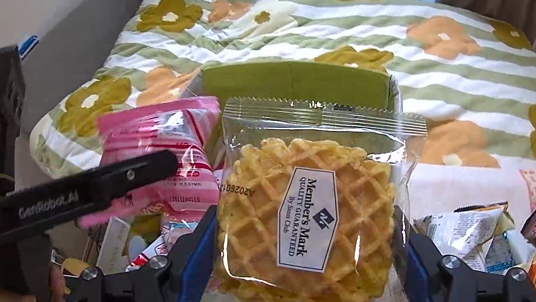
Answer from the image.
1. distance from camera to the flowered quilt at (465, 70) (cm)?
66.7 centimetres
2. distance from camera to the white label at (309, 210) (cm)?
9.5 centimetres
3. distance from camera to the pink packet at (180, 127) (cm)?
16.2 centimetres
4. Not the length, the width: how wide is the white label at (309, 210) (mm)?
23 millimetres
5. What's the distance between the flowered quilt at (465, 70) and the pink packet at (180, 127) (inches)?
32.0 inches
